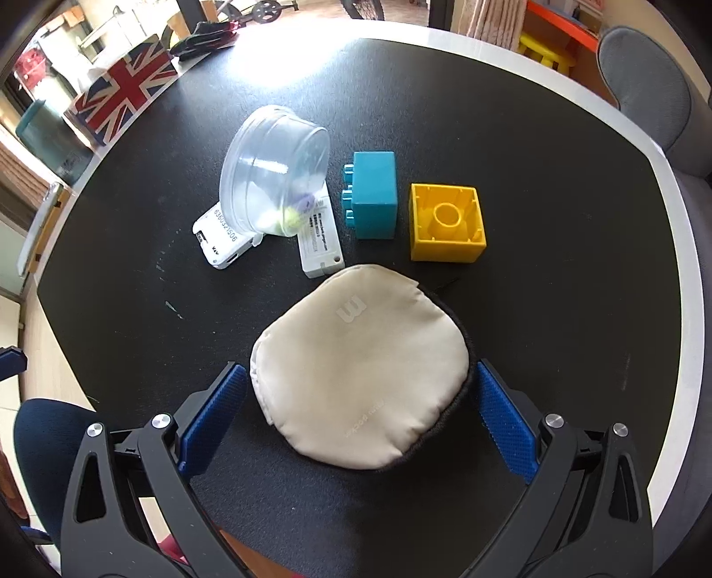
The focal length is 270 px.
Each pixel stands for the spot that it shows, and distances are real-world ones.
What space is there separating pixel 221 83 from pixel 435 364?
336 millimetres

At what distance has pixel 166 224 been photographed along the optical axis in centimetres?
15.3

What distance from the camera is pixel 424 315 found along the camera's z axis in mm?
103

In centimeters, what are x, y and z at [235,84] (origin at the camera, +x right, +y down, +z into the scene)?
(-12.7, -21.5, 20.8)

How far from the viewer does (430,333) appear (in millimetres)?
100

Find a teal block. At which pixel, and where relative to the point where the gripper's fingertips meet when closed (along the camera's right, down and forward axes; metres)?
(374,196), offset (0.006, -0.074, -0.023)

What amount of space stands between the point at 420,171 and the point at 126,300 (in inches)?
8.22

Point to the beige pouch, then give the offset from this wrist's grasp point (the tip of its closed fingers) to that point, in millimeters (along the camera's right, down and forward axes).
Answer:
(361,378), offset (1, -3, -32)

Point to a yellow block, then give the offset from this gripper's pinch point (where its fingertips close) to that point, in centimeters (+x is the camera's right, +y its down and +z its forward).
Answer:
[447,222], offset (4.0, -6.6, -1.4)

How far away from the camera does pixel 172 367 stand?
122 mm

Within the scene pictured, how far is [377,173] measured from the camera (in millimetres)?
110

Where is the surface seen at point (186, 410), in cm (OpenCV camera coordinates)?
(-5.6, 4.0, 7.1)

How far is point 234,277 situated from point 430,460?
0.132 metres

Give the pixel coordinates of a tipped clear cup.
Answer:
(276,171)

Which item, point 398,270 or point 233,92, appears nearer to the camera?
point 398,270

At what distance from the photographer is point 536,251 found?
127mm

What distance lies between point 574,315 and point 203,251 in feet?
0.704

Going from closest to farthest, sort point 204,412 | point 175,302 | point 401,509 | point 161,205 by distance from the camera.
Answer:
point 204,412 < point 401,509 < point 175,302 < point 161,205

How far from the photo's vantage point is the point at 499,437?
7.5 centimetres

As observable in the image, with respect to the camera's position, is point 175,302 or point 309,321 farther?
point 175,302

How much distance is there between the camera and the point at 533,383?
107 mm
